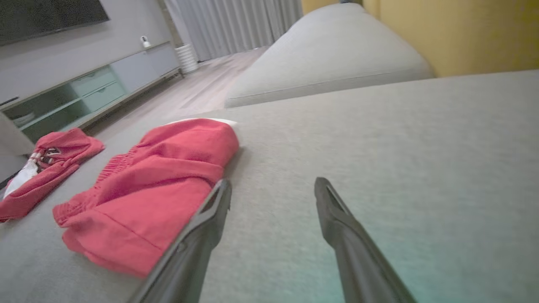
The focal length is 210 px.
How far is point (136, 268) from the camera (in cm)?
13.8
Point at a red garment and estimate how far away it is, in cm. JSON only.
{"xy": [124, 218], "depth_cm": 15.3}
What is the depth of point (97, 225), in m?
0.156
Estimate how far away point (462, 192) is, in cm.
13.7
